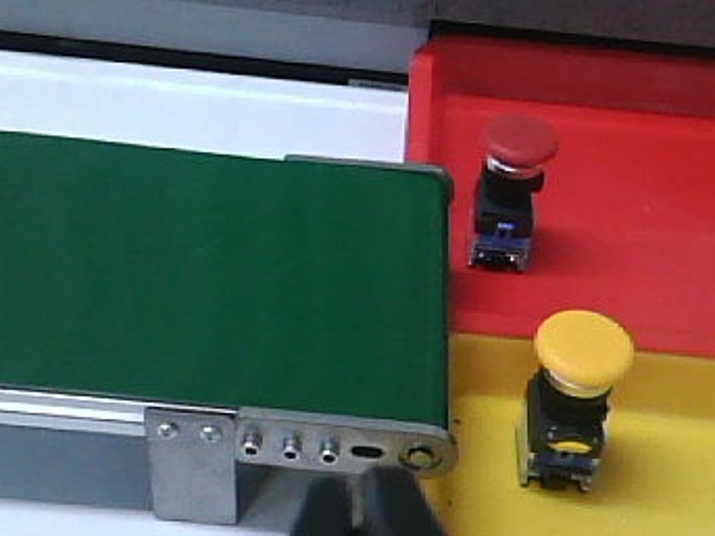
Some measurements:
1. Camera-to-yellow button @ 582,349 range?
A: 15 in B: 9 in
A: 15 in
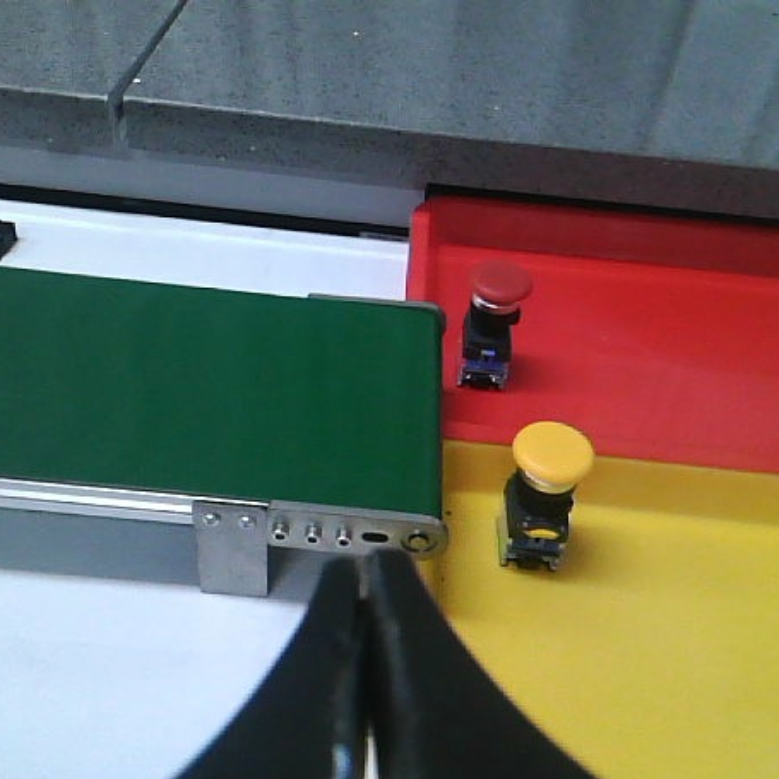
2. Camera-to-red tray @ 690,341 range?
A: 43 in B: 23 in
B: 23 in
